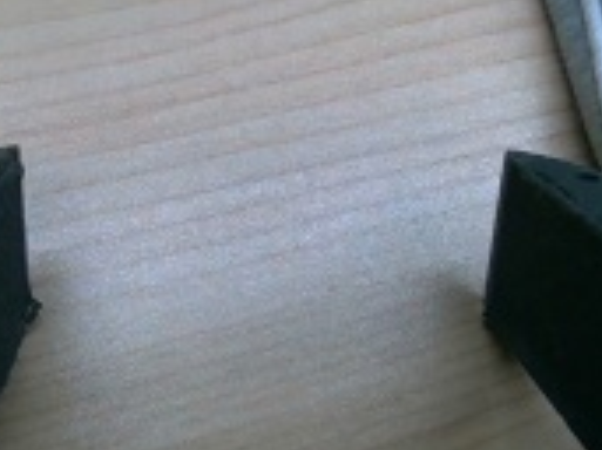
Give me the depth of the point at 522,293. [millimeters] ~91 mm
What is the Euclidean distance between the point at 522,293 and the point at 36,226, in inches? ~2.6 in
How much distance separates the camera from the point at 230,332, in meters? ~0.106 m
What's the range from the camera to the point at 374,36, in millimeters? ~131 mm
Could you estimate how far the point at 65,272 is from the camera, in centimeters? ~10.6 cm
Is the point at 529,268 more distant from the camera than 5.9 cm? Yes
